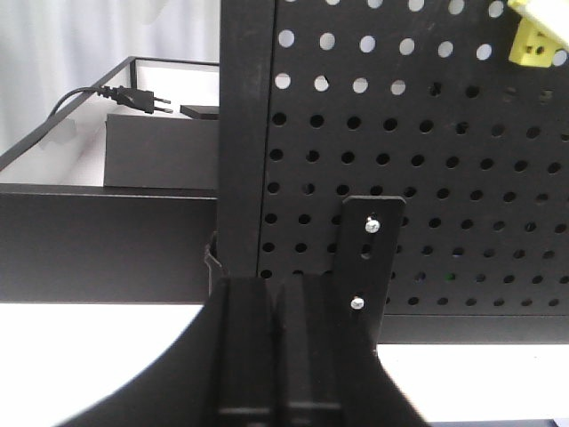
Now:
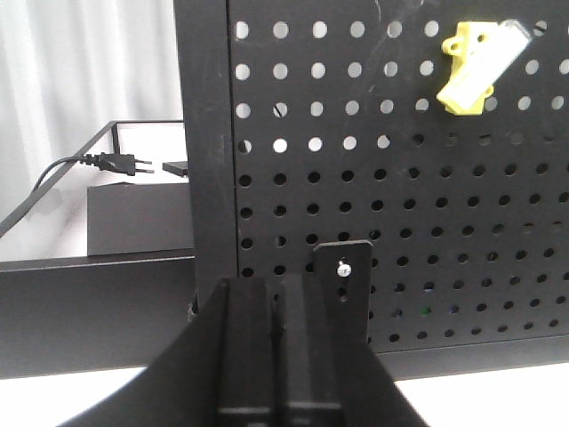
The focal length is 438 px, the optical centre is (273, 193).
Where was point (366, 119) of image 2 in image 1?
[420, 62]
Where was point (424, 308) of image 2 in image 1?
[449, 274]
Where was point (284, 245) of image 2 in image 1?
[312, 193]
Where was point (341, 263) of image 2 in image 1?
[370, 219]
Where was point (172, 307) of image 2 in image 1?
[186, 247]
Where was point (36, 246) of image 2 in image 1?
[50, 174]
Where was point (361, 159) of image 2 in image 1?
[408, 107]
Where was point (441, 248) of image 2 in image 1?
[478, 213]
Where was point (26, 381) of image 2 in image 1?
[33, 307]
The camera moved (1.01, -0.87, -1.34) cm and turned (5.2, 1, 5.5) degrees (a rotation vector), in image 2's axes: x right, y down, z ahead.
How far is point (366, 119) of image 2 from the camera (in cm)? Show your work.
Same point in image 1: (420, 62)
Lens distortion: small
Without the rotation = (420, 62) rotated by (-5.2, -1, -5.5) degrees = (397, 92)
Shift in x = 397 - 366 = 31 px
Pixels from centre = 397 - 273 = 124 px
Depth = (focal length × move right - pixels from centre × move ahead) / shift = (438 × 1.01 - 124 × (-1.34)) / 31 = (442.38 - (-166.16)) / 31 = 608.54 / 31 = 19.6 cm
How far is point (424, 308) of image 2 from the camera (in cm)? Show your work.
Same point in image 1: (449, 274)
Lens distortion: small
Without the rotation = (449, 274) rotated by (-5.2, -1, -5.5) degrees = (452, 298)
Shift in x = 452 - 424 = 28 px
Pixels from centre = 452 - 273 = 179 px
Depth = (focal length × move right - pixels from centre × move ahead) / shift = (438 × 1.01 - 179 × (-1.34)) / 28 = (442.38 - (-239.86)) / 28 = 682.24 / 28 = 24.4 cm
